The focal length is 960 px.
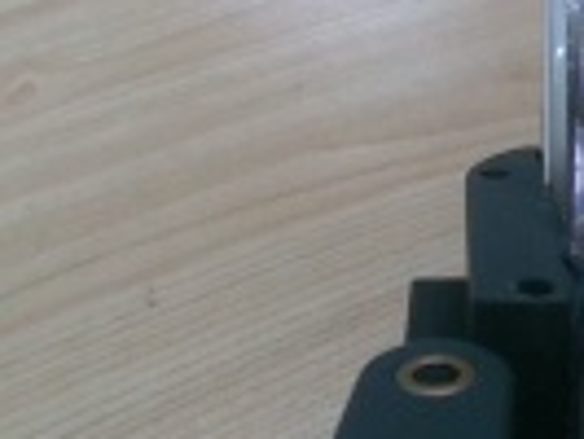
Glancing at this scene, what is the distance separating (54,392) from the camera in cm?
24.8

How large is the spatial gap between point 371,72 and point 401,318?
8.8cm

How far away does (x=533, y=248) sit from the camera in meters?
0.09

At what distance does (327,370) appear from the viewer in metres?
0.24

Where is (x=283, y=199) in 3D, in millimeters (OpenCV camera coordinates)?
(-1, -5, 270)

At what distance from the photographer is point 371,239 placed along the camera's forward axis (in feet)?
0.84

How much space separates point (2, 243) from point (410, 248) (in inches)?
4.34

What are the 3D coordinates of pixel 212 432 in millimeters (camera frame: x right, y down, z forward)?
(-17, 50, 233)

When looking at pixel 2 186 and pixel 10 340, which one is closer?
pixel 10 340

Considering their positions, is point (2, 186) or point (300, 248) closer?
point (300, 248)

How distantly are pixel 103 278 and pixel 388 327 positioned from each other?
0.255ft

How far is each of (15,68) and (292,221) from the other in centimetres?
11.0

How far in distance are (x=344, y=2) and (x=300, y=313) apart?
0.12 m

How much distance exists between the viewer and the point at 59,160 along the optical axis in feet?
0.96

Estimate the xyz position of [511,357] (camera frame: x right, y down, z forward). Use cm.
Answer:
(1.9, 1.2, 8.3)

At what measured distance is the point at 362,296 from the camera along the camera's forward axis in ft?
0.81

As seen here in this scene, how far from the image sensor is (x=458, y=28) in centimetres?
29.6

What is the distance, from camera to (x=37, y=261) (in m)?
0.27

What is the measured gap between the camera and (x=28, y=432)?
0.799 ft

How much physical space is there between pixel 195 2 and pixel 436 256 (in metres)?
0.13
